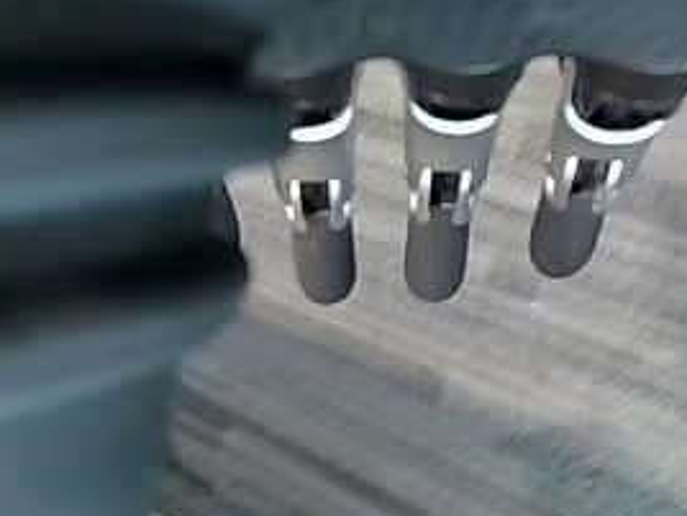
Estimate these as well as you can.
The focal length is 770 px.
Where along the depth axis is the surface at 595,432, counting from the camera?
Its depth is about 56.9 cm.
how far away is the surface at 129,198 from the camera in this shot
It's about 5.9 cm away.
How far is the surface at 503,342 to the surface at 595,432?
They're about 9.7 cm apart.
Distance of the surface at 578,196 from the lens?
About 16.4 cm.
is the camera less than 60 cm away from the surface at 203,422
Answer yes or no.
no
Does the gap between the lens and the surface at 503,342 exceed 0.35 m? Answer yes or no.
yes
